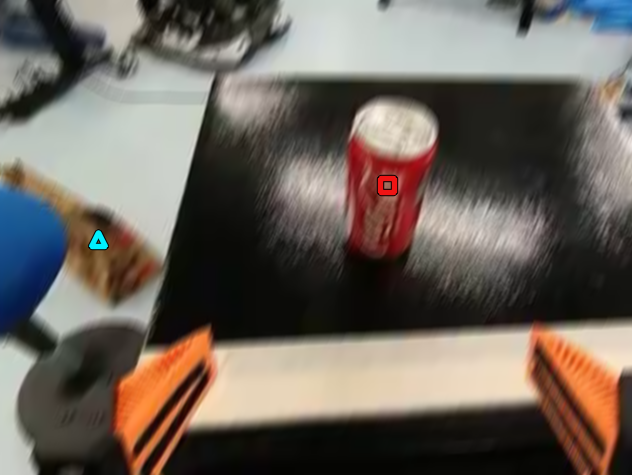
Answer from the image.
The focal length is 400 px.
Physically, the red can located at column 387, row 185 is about 11.5 cm in length.
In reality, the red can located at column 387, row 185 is 5.4 cm wide.
